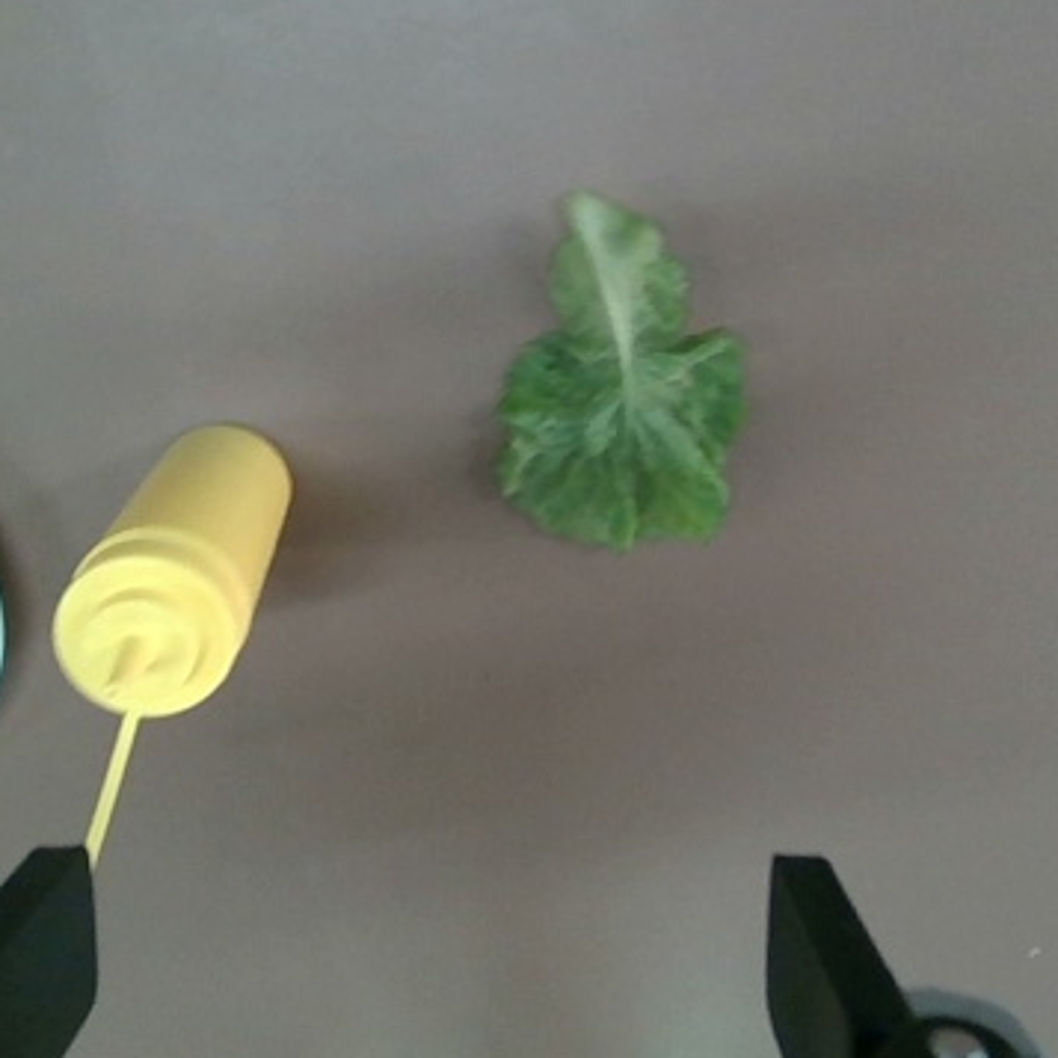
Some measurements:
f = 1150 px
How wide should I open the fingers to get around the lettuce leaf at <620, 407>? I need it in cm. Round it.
I'd say 11 cm.
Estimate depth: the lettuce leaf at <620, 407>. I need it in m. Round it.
About 0.53 m from the camera.
